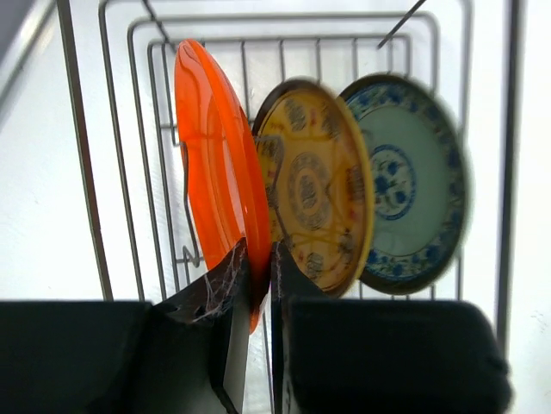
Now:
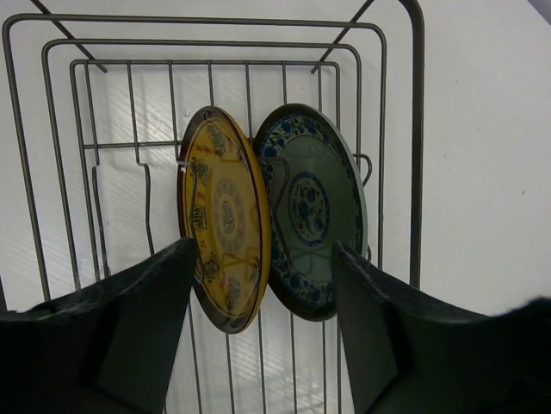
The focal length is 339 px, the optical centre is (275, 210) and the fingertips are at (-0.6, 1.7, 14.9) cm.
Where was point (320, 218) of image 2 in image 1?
[404, 190]
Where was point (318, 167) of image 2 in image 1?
[403, 138]
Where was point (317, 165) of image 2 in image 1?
[400, 136]
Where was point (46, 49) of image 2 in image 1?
[130, 30]
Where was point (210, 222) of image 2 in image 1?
[284, 200]
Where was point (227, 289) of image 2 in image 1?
[307, 264]
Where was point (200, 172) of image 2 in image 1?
[271, 151]
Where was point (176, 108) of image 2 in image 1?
[247, 86]
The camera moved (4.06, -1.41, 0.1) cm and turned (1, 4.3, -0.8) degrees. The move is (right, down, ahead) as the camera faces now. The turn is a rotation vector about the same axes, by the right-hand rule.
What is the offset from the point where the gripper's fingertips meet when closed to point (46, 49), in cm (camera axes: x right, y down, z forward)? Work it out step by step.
In image 1: (130, 30)
Lens distortion: small
Corrected for the turn = (130, 30) rotated by (-1, -4.3, 0.8) degrees = (103, 29)
Disparity in x = 103 - 46 = 57 px
Pixels from centre = 103 - 275 = -172 px
Depth = (focal length × move right - pixels from centre × move ahead) / disparity = (339 × 4.06 - (-172) × 0.1) / 57 = (1376.34 - (-17.2)) / 57 = 1393.54 / 57 = 24.4 cm
Right of the camera ≈ -16.8 cm
Down from the camera ≈ -11.7 cm
From the fingertips = (right, down, depth) - fingertips = (-16.8, -11.7, 24.4) - (-0.6, 1.7, 14.9) = (-16.2, -13.4, 9.5) cm
Is that point where the fingertips would close? no
